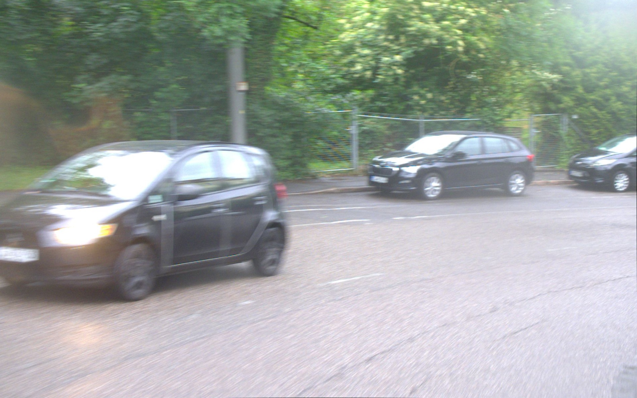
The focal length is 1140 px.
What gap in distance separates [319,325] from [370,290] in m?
2.44

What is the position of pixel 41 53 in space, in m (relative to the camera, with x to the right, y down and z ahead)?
(-7.02, -3.59, 29.03)

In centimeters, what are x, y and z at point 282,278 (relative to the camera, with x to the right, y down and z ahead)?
(-38, 93, 1274)

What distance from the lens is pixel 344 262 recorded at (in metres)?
14.7

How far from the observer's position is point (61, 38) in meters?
29.0

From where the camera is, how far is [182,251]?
11.6 metres

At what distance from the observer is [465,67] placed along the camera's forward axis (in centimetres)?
3224

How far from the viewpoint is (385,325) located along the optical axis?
10.2m

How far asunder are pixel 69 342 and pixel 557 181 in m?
22.6

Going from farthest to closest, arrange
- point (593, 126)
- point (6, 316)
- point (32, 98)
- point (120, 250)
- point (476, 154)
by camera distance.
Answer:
point (593, 126) > point (32, 98) > point (476, 154) > point (120, 250) > point (6, 316)

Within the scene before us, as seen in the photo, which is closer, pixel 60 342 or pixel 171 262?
pixel 60 342

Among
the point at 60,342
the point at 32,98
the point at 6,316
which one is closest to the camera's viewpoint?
the point at 60,342

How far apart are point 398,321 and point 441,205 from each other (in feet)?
42.7

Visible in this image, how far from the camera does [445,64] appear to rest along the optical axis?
33.8 meters

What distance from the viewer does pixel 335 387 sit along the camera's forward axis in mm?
7696

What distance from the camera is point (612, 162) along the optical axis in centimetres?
2850

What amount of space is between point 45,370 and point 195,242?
4.08 metres

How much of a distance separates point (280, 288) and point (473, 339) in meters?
2.99

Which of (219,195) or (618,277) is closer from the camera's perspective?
(219,195)

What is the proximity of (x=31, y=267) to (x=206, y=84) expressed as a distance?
53.1 ft

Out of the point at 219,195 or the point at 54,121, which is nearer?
the point at 219,195

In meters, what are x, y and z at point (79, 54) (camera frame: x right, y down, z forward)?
(-5.86, -3.46, 28.07)

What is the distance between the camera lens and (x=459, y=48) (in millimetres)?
31168
